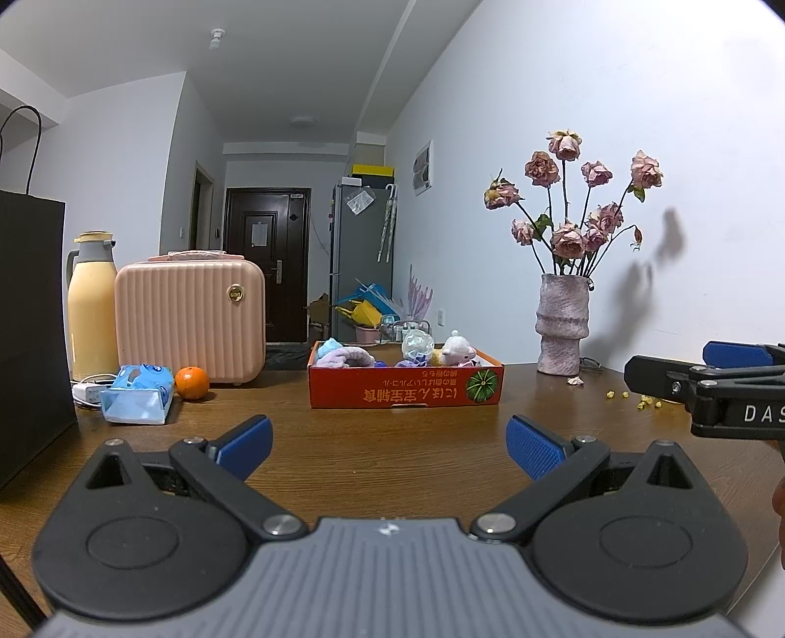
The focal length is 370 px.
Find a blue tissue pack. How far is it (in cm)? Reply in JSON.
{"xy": [140, 393], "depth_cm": 42.6}
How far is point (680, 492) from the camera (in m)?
0.055
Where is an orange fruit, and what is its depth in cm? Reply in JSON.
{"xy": [192, 382], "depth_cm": 54.9}
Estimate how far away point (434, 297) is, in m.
2.319
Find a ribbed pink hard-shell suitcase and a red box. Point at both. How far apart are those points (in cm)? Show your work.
Ribbed pink hard-shell suitcase: pixel (184, 308), depth ≈ 59.5 cm
Red box: pixel (391, 386), depth ≈ 58.3 cm
Offset across the image ≈ 39.9 cm
Depth offset = 59.5 − 58.3 = 1.2 cm
Straight-line distance = √(offset across the image² + depth offset²) = √(39.9² + 1.2²) = 39.9 cm
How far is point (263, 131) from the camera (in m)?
3.829
